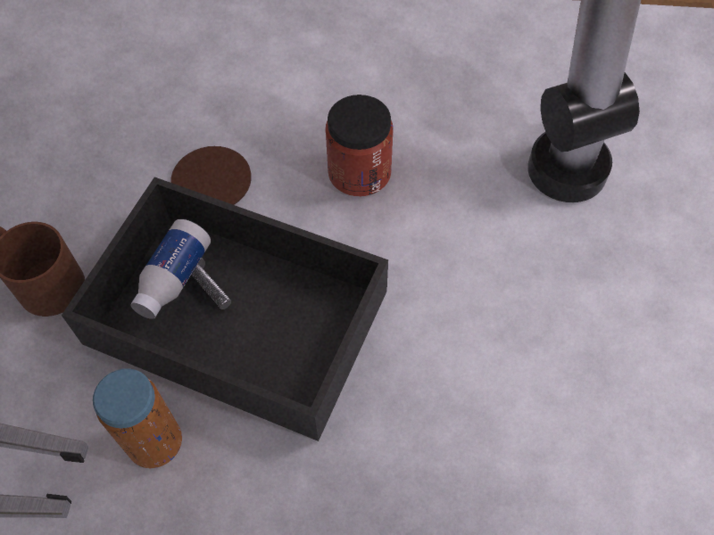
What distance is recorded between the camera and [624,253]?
1.001 meters

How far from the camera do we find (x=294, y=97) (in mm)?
1131

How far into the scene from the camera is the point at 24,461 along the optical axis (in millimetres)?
876

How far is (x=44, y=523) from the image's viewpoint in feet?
2.765

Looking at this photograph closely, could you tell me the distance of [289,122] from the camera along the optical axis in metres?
1.108

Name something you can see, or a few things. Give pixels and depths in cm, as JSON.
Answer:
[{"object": "mug", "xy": [34, 259], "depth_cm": 98.4}, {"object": "jar", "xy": [137, 417], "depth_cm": 75.4}]

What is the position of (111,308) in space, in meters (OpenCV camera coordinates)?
(-0.290, 0.048, 0.963)

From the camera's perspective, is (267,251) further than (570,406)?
Yes

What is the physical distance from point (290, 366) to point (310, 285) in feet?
0.350

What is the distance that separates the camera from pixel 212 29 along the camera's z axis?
1.197 metres

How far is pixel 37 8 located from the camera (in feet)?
4.011

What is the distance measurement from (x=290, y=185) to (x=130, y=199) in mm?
205

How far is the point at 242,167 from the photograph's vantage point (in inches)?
41.97

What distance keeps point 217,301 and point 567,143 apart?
445 millimetres

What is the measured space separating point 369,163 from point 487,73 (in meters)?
0.280

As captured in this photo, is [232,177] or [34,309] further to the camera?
[232,177]

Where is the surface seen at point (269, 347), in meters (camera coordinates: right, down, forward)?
(-0.100, 0.092, 0.938)

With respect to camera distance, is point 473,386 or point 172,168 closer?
point 473,386
